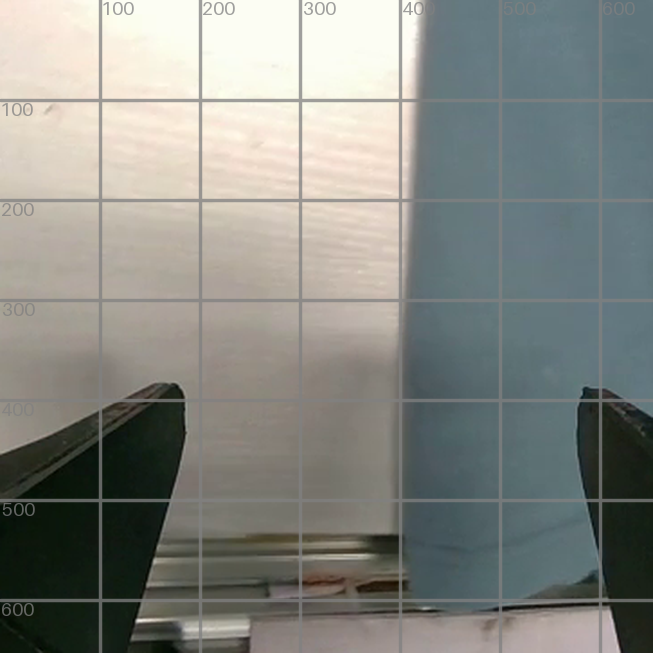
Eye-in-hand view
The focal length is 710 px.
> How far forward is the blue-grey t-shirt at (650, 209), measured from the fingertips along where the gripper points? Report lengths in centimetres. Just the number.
10.0
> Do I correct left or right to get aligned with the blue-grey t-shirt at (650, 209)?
right
